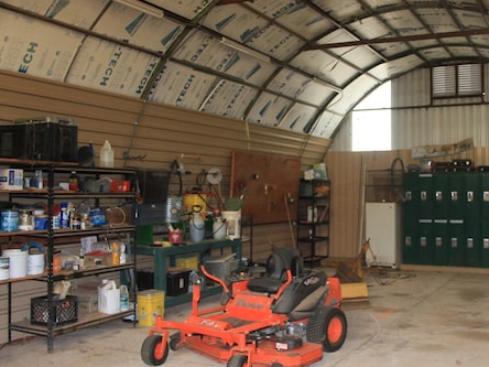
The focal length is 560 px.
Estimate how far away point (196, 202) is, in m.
8.08
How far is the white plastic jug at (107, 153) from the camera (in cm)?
641.8
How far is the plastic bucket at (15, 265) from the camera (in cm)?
528.5
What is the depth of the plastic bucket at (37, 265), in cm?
547.3
